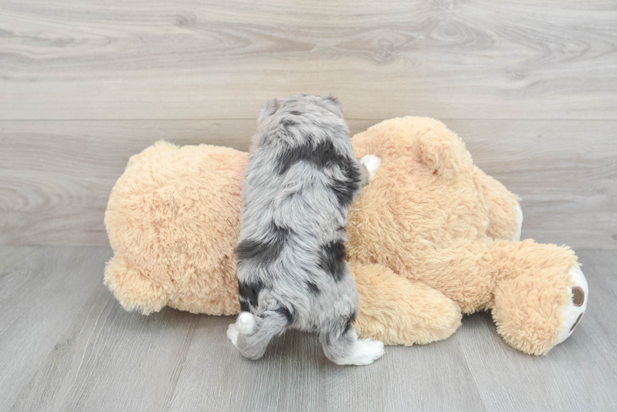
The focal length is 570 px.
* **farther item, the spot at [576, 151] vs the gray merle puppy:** The spot at [576, 151].
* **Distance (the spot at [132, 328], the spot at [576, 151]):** 716mm.
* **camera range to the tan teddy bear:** 763mm.
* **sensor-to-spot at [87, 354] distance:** 762mm.
